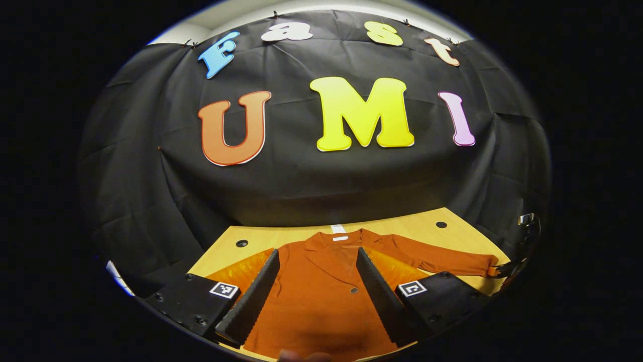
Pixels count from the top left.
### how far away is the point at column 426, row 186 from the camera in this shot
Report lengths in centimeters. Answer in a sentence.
The point at column 426, row 186 has a depth from the camera of 56.3 centimeters.

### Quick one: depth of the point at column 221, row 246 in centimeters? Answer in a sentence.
In camera coordinates, the point at column 221, row 246 has a depth of 52.2 centimeters.

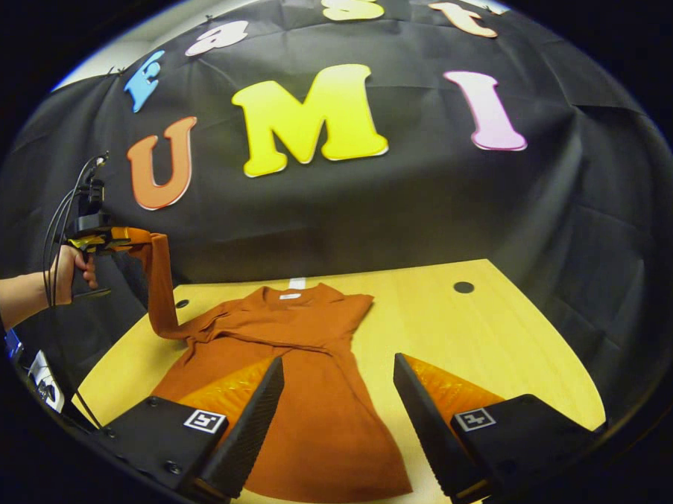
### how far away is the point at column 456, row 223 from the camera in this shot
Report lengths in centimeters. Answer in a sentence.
The point at column 456, row 223 has a depth from the camera of 57.9 centimeters.

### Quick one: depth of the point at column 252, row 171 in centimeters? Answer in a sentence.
In camera coordinates, the point at column 252, row 171 has a depth of 53.7 centimeters.

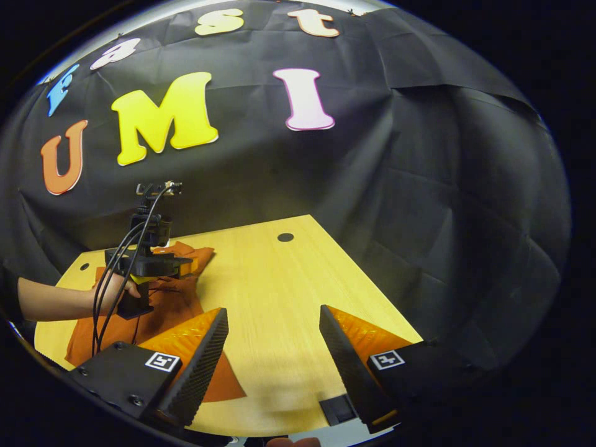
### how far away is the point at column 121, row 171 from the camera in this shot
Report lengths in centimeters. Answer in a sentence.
The point at column 121, row 171 has a depth from the camera of 43.5 centimeters.

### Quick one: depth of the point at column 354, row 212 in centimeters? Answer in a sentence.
In camera coordinates, the point at column 354, row 212 has a depth of 83.4 centimeters.

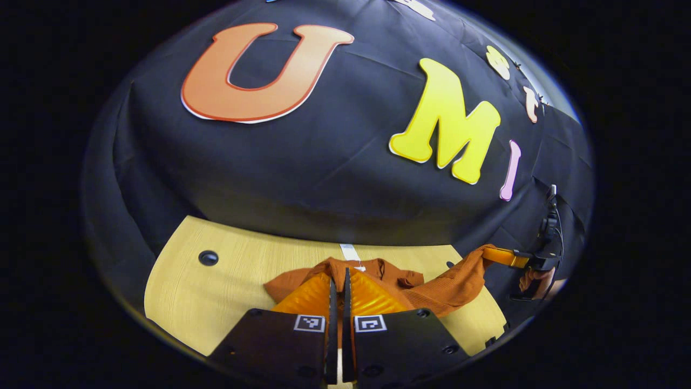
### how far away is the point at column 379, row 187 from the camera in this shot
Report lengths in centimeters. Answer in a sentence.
The point at column 379, row 187 has a depth from the camera of 36.9 centimeters.

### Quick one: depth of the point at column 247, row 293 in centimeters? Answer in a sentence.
In camera coordinates, the point at column 247, row 293 has a depth of 26.5 centimeters.

